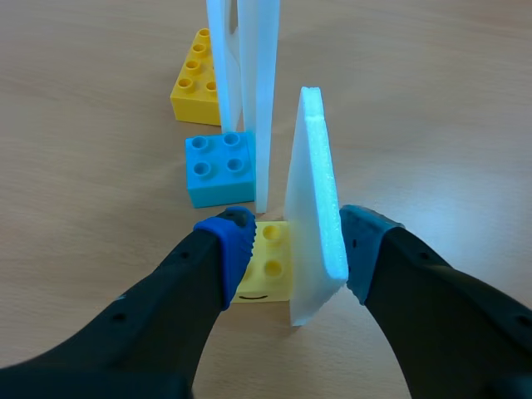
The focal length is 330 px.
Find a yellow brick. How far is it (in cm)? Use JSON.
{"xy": [267, 282], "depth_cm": 13.9}
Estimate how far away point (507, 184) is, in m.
0.186
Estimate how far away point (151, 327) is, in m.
0.074
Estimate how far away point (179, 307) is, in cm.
8.8
